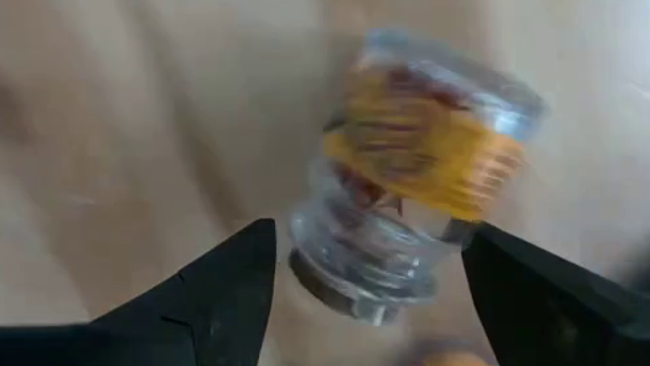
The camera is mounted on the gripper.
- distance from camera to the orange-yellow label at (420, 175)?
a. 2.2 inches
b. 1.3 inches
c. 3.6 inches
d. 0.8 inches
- c
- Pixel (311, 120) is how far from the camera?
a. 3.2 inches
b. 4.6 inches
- b
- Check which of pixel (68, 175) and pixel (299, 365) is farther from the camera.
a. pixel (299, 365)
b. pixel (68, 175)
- a
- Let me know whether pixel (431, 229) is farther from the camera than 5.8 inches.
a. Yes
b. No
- b
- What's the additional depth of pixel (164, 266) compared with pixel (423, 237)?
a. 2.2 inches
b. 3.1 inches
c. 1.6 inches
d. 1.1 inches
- d
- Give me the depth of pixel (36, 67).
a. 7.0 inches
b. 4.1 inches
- b
